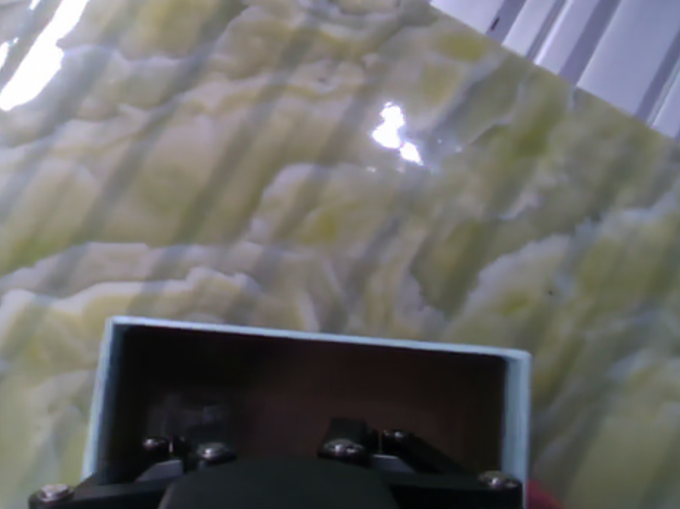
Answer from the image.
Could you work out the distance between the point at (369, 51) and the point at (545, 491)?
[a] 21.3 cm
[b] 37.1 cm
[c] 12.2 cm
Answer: a
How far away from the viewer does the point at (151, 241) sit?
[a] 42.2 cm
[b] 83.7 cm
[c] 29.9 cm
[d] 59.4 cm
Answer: c
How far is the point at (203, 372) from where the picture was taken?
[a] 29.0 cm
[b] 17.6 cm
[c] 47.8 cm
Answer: a
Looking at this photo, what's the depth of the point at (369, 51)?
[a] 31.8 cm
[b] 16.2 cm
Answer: a
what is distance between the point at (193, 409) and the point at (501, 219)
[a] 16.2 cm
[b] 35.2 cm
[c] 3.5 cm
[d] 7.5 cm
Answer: a
